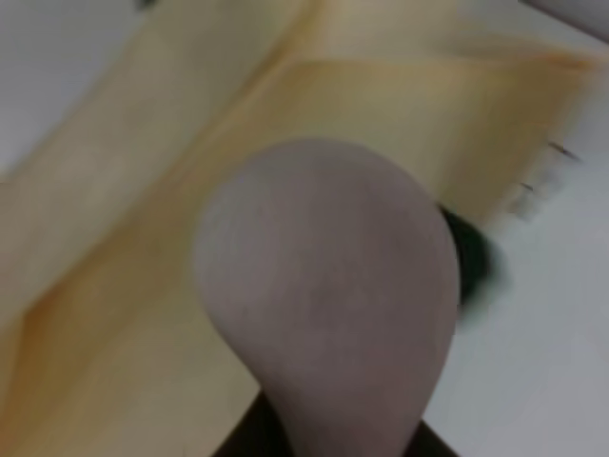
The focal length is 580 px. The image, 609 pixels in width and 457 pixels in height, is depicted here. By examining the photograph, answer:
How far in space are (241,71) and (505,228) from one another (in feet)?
0.64

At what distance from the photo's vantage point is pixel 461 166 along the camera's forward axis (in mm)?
318

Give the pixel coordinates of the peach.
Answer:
(329,313)

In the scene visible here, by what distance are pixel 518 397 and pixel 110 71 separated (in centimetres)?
33.1

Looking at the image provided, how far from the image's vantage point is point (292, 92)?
36.4cm

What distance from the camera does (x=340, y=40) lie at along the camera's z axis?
14.33 inches

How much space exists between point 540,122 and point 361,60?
0.11 meters

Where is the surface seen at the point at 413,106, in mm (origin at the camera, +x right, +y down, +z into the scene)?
(62, -72, 338)

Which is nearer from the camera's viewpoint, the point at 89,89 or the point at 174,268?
the point at 174,268

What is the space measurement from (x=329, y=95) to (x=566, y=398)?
0.21 m

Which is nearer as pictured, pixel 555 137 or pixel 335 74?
pixel 555 137

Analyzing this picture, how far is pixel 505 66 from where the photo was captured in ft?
1.08

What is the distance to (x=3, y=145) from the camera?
1.359ft

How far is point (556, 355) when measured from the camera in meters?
0.28

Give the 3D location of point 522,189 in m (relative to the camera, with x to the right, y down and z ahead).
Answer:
(0.114, -0.021, 0.307)

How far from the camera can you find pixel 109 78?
406 mm

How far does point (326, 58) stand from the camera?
36.4cm

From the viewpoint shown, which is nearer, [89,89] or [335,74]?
[335,74]
